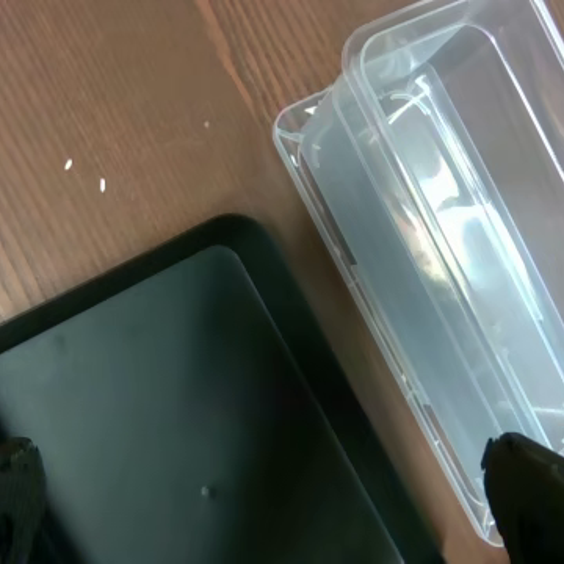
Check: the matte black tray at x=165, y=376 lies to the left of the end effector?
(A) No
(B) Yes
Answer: (B)
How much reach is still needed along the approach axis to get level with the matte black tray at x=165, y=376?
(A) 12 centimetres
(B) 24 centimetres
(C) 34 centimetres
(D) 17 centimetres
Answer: (D)
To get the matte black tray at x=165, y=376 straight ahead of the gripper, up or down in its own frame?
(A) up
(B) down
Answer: (B)
